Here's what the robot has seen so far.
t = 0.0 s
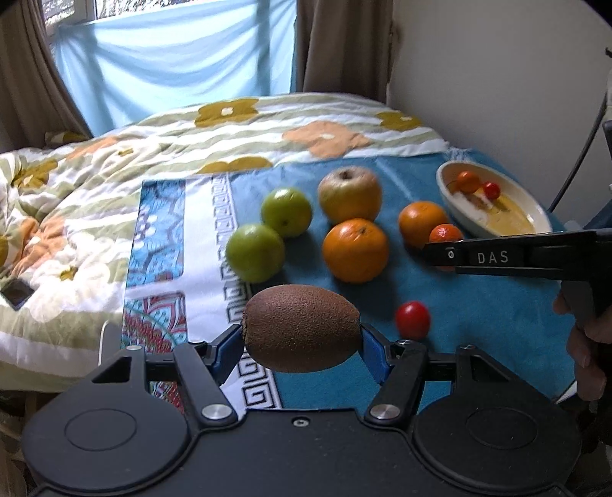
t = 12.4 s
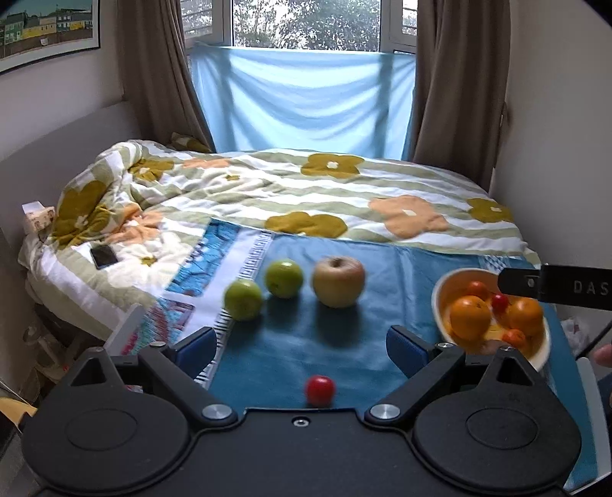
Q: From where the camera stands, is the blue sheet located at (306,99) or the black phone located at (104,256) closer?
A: The black phone
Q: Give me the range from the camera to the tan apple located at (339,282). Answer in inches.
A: ~14 inches
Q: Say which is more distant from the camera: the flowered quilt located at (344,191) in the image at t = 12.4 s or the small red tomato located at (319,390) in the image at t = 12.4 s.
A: The flowered quilt
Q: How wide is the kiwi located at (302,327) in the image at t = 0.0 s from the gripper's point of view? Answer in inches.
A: ~2 inches
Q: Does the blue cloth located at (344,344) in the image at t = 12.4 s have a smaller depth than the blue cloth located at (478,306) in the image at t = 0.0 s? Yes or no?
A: No
